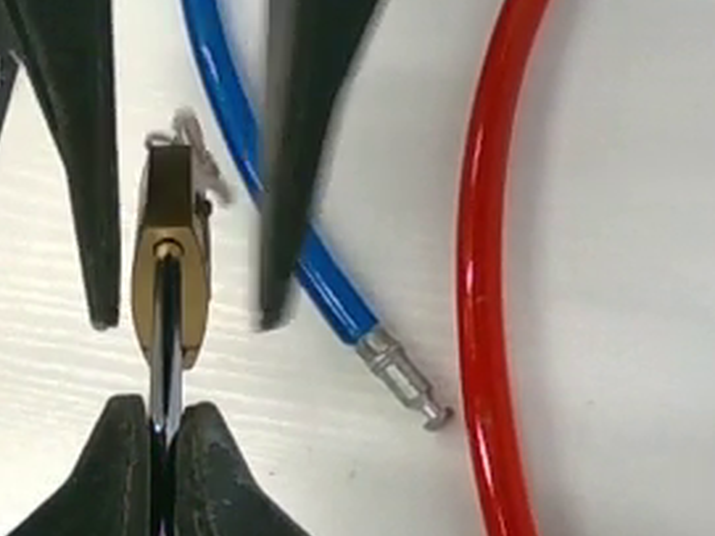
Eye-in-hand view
distance camera the surface at [407, 201]
Give it in millimeters. A rough figure will do.
318
distance camera the surface at [457, 484]
Give it in millimeters. A rough figure will do.
293
distance camera the surface at [660, 91]
Give it in millimeters. A rough figure will do.
326
distance camera the surface at [684, 104]
Give it in millimeters. A rough figure will do.
324
distance camera the surface at [259, 407]
Give it in millimeters. A rough figure will do.
301
distance camera the surface at [484, 423]
Give it in millimeters. A rough figure will do.
288
